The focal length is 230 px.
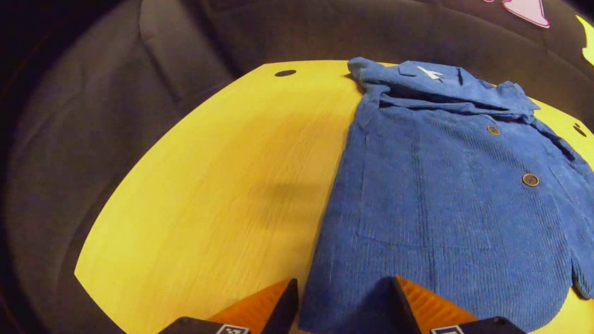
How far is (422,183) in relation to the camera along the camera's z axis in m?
0.18

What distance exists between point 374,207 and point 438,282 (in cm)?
8.6

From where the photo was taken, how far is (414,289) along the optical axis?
0.320ft

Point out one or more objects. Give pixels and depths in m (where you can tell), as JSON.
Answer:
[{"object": "black padded wall", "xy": [175, 38]}, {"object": "blue corduroy shirt", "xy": [457, 207], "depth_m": 0.155}, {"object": "wooden table", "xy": [225, 193], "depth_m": 0.226}]

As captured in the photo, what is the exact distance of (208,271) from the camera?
15.9 cm

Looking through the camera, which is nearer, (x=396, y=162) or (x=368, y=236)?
(x=368, y=236)

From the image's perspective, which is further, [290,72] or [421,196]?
[290,72]

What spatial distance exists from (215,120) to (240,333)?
0.37 metres

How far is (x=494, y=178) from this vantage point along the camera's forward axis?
168 mm

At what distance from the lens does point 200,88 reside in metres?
0.75

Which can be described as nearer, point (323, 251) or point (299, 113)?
point (323, 251)

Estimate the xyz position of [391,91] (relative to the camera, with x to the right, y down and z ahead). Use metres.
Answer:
(0.142, -0.144, 0.324)

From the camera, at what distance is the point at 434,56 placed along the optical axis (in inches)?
18.07

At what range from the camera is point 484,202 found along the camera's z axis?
0.494 ft

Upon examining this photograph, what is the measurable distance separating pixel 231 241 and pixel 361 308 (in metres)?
0.12

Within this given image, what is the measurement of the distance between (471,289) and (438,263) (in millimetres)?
35

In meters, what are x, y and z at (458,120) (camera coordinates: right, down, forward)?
(0.210, -0.084, 0.243)

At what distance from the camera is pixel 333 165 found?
226 mm
